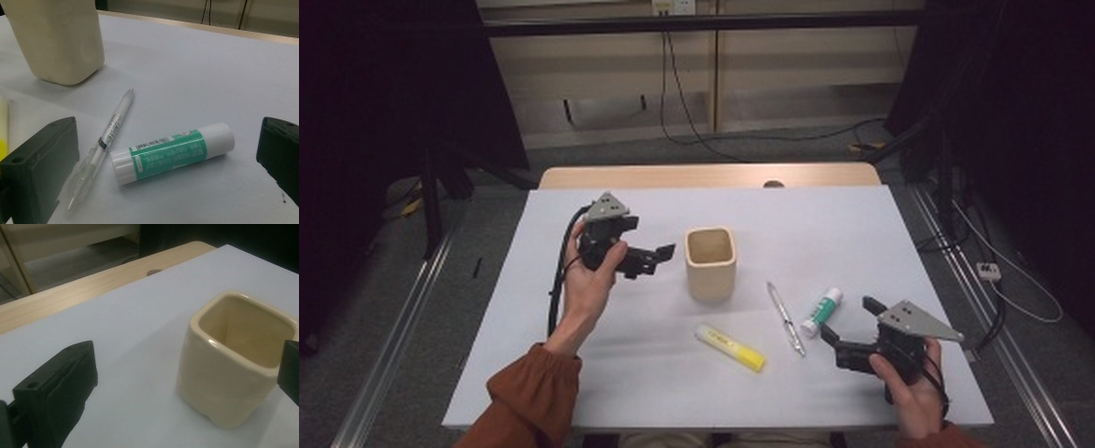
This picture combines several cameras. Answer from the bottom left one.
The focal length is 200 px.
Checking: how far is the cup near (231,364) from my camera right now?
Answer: Roughly 14.4 centimeters from the viewpoint.
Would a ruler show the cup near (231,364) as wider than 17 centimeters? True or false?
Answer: False
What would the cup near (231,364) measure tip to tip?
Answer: Best guess, 12.4 centimeters.
